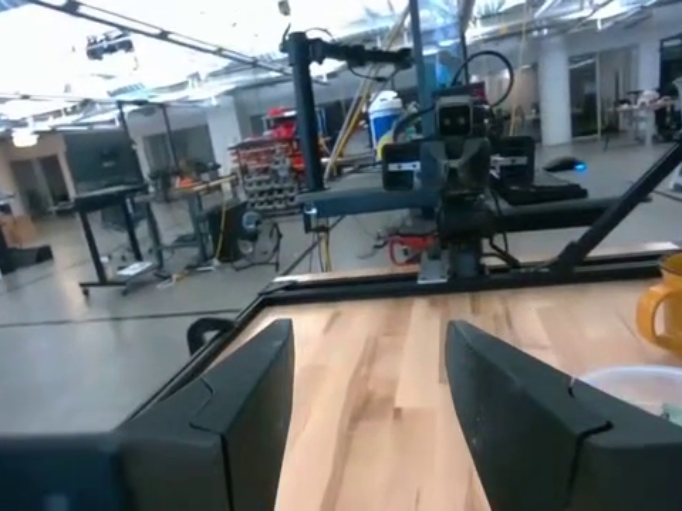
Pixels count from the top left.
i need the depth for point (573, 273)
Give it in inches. 26.2
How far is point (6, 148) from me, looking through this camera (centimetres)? 452.8
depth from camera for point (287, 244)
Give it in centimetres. 422.6
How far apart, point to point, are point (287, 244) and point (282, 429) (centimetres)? 416.6
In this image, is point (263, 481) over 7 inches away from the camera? no
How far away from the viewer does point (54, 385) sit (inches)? 98.2
